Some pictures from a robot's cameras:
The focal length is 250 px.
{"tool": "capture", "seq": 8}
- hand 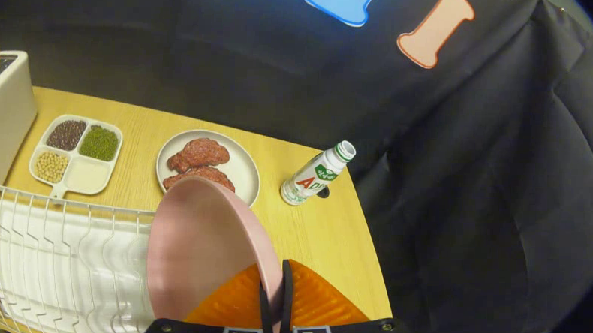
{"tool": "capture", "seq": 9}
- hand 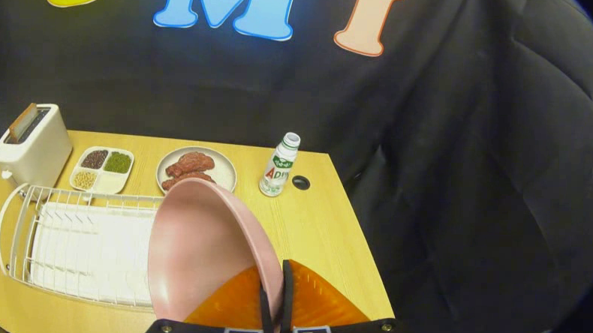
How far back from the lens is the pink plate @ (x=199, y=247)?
20.3 cm
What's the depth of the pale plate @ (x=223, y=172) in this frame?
63.4 cm
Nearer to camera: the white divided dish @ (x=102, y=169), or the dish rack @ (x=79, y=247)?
the dish rack
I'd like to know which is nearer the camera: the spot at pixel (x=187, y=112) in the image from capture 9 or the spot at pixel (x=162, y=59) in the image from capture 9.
the spot at pixel (x=162, y=59) in the image from capture 9
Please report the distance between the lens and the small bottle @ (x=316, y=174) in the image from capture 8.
46.0 cm
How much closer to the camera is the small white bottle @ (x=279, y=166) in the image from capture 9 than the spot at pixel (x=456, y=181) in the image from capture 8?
14.7 cm
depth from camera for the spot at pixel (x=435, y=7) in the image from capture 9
52.1 cm
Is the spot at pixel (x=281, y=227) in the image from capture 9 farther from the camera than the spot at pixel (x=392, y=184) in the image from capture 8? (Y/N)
N
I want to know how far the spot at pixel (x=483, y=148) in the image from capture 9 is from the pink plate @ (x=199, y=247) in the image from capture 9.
76.2 cm
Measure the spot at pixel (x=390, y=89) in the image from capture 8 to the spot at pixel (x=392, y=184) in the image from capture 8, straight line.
43.6 cm
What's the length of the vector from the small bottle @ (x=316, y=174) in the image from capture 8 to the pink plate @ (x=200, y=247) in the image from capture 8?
29.4 cm
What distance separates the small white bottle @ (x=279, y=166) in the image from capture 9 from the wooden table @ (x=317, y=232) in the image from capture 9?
21.1 cm
